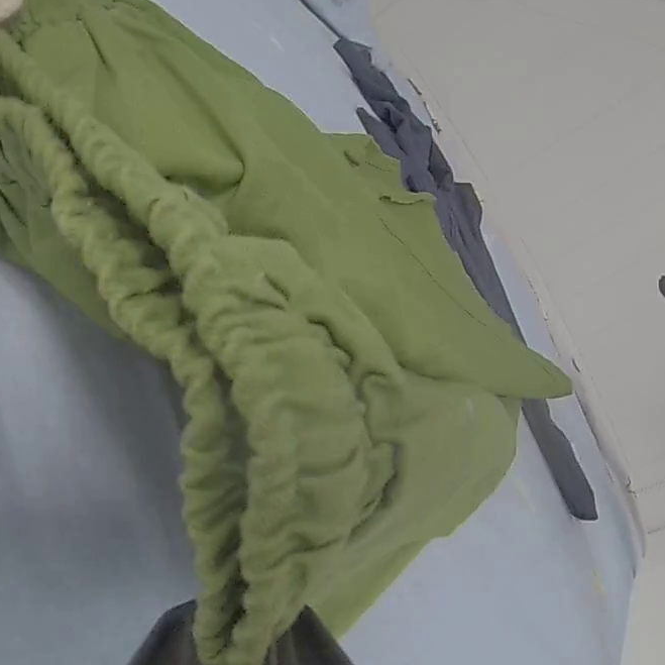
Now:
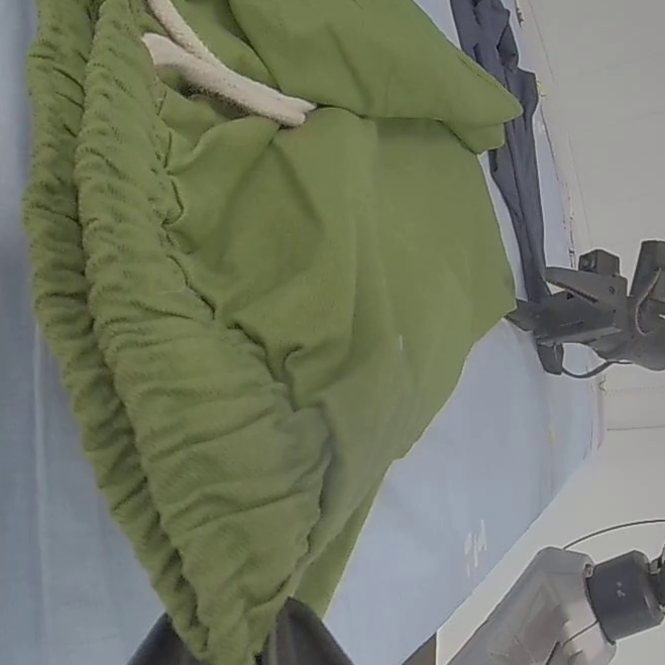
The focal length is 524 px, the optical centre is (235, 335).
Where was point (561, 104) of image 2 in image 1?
[500, 205]
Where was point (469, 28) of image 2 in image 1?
[397, 159]
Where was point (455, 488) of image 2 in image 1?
out of view
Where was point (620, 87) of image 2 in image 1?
[556, 170]
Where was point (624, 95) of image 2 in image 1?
[563, 177]
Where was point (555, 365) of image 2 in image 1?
[584, 511]
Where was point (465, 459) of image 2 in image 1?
out of view
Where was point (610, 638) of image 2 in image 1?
out of view
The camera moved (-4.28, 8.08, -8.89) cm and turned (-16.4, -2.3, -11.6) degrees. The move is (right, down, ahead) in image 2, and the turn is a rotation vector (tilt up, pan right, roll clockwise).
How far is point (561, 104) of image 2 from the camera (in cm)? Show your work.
In image 1: (500, 205)
Lens distortion: too large to triangulate
Estimated depth ≈ 95.9 cm
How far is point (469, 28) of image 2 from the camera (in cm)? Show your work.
In image 1: (397, 159)
Lens distortion: too large to triangulate
Estimated depth ≈ 55.5 cm
